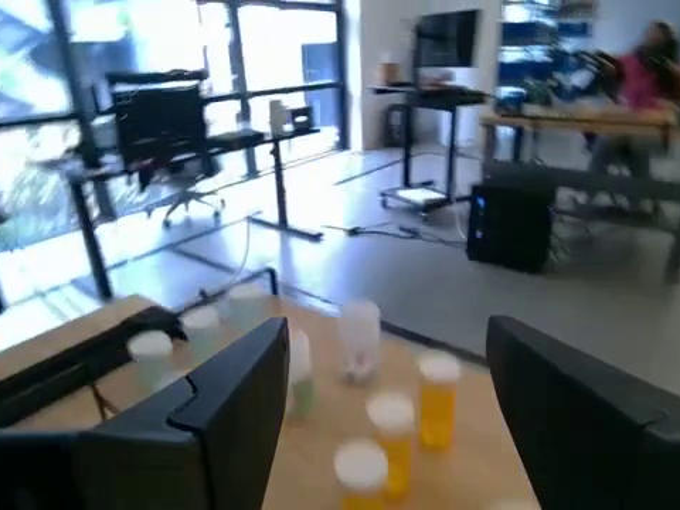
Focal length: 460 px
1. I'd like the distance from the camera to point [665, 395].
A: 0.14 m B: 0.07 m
B
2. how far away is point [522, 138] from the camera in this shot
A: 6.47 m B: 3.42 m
B
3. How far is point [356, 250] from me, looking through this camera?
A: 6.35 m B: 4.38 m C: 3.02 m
C
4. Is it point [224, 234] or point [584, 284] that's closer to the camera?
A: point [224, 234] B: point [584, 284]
B
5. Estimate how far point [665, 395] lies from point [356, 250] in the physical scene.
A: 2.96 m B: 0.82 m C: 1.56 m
A
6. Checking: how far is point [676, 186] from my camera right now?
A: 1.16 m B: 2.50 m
B
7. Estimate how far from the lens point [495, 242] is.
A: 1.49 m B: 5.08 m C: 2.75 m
C
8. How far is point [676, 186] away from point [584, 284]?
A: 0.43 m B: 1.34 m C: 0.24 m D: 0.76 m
D
